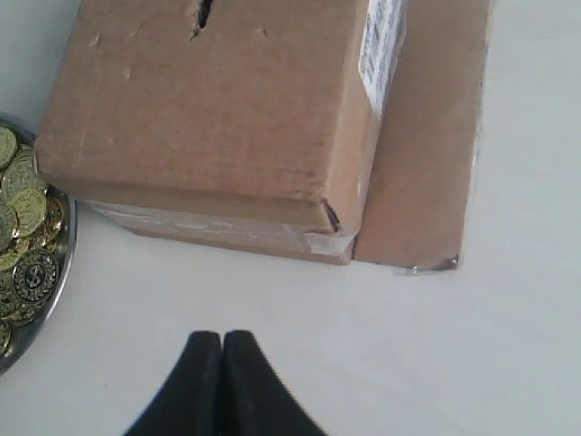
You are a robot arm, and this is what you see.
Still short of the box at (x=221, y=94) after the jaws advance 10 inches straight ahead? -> Nope.
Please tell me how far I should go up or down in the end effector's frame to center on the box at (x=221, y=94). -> Up: 1.6 inches.
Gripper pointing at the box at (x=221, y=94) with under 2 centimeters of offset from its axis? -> Nope.
